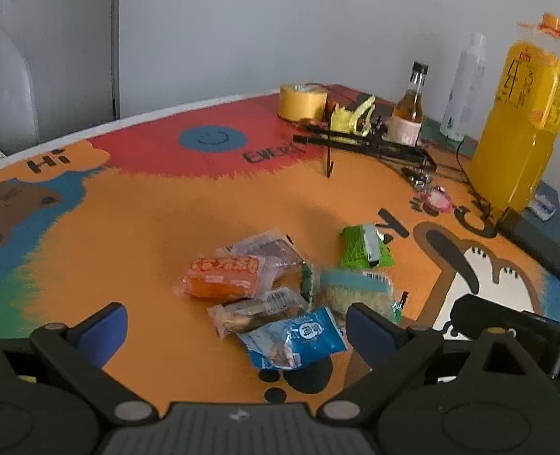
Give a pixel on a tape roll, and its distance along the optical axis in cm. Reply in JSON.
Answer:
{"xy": [301, 101], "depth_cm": 54.1}

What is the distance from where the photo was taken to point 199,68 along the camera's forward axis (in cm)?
127.6

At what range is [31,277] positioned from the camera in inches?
8.89

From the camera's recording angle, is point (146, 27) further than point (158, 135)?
Yes

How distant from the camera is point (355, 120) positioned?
52.0cm

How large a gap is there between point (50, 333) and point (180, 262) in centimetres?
19.3

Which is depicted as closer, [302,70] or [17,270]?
[17,270]

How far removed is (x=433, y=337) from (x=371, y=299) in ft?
0.50

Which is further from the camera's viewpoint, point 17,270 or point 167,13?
point 167,13

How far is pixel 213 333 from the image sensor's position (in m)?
0.23

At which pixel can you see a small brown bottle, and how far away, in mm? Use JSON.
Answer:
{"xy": [411, 108], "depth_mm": 512}

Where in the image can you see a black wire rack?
[366,144]

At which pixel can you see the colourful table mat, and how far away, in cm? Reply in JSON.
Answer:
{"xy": [127, 227], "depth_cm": 29.4}

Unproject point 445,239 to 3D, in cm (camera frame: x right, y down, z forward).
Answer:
(18.3, 1.3, 36.3)

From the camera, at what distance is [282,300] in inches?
9.16

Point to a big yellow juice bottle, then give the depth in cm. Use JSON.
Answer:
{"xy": [523, 127], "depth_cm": 38.2}

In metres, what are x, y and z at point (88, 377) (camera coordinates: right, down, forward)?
(-0.041, 0.033, 0.065)

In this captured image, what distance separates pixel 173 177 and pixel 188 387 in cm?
24.1

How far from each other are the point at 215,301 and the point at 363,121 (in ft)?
1.30

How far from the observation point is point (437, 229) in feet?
1.23

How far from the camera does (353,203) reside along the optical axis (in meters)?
0.39

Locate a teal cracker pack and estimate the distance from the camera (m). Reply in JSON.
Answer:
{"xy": [356, 287], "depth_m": 0.248}

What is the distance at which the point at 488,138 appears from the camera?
446mm
